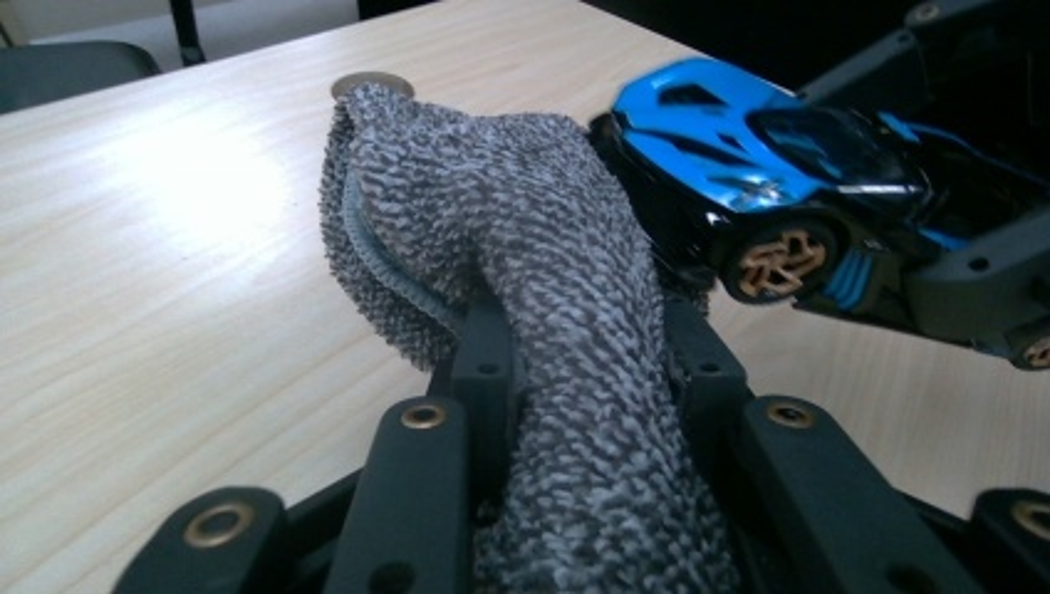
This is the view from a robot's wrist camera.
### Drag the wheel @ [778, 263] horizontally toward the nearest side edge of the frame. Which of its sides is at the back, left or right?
left

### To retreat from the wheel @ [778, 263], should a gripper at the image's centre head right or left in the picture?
left

